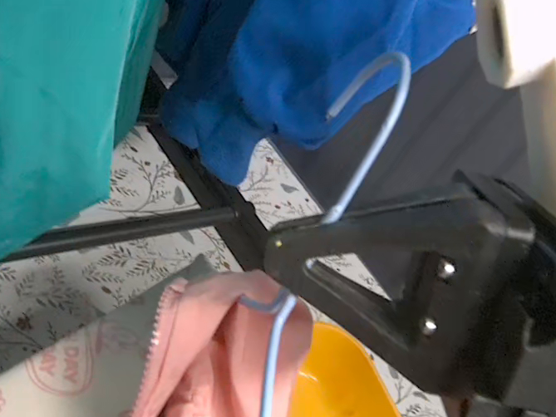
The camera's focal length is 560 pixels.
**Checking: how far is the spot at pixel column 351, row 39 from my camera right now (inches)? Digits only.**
11.3

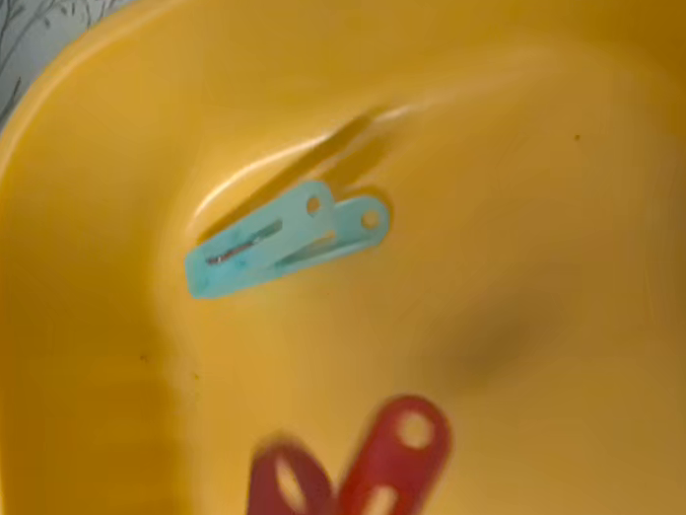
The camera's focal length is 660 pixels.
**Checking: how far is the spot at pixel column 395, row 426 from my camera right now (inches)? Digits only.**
6.7

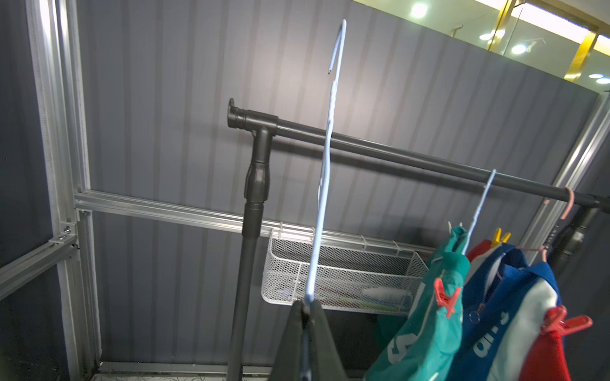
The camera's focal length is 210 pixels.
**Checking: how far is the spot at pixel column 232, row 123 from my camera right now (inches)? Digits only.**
9.9

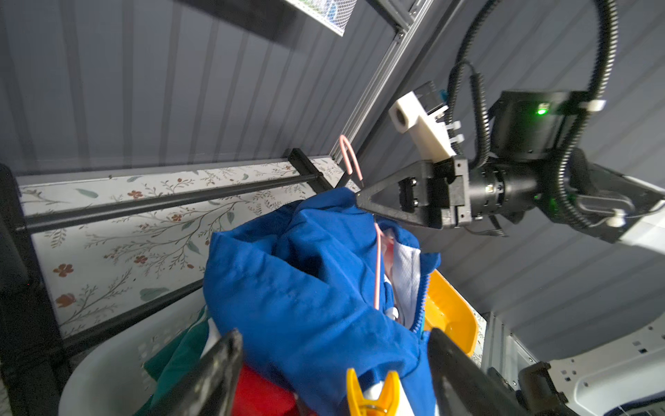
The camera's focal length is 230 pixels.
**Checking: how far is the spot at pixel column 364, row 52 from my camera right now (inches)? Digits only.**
26.4

